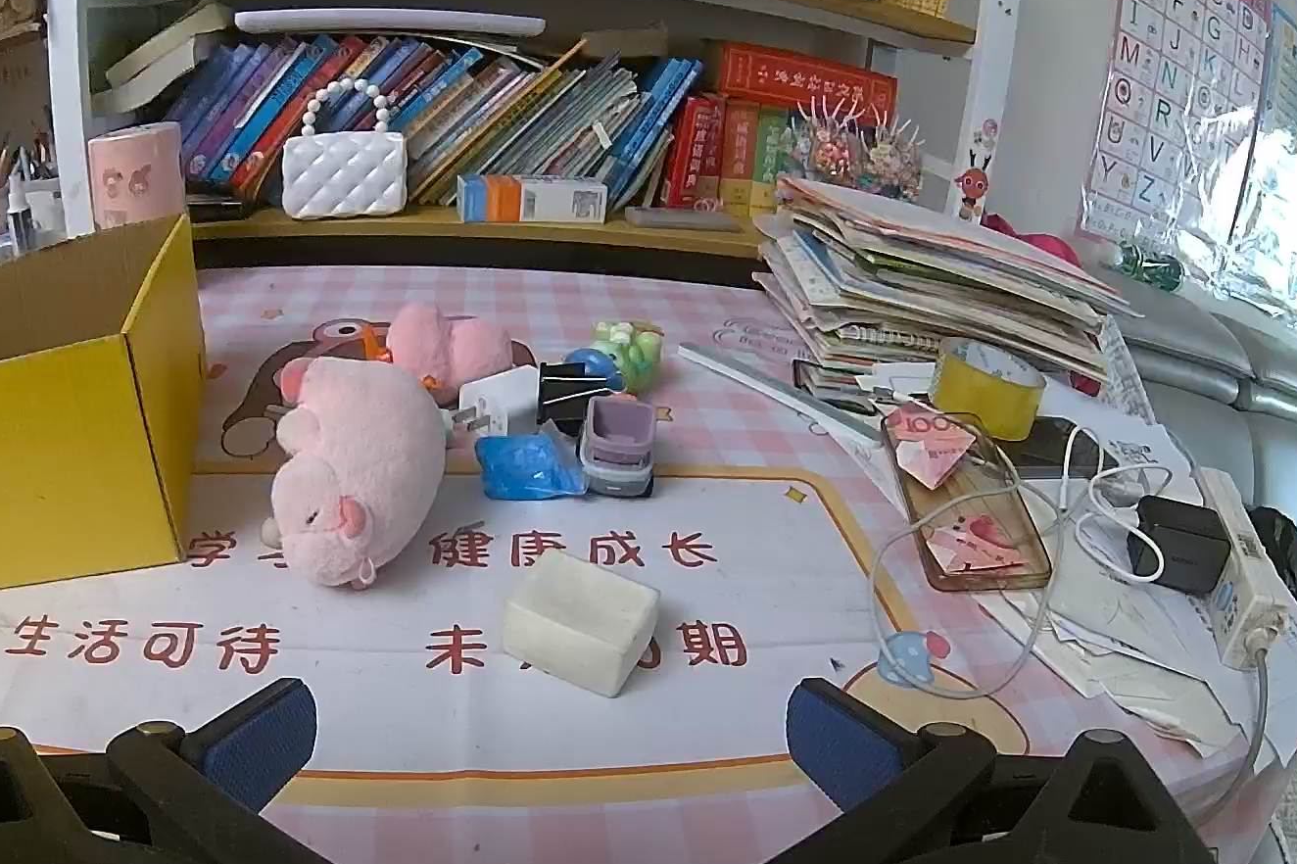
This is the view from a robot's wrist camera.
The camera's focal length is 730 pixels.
bigger irl out of the pink plush pig and the white foam block at column 580, row 625: the pink plush pig
The side of the image the phone must move toward to reach the white charger is the left.
to get centred horizontally in the frame, the pink plush pig needs to go right.
